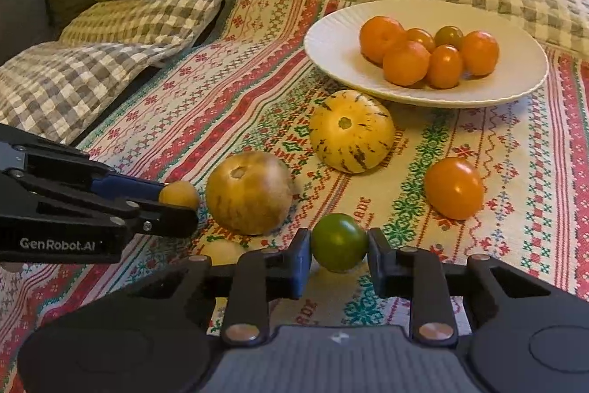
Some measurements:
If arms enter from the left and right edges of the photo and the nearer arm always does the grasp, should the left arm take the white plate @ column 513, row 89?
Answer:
no
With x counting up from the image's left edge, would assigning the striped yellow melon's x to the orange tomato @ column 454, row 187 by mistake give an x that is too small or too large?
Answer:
too small
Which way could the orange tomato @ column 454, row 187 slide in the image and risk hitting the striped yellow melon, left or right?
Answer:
left
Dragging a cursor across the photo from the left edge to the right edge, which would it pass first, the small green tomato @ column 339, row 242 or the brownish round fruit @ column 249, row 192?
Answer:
the brownish round fruit
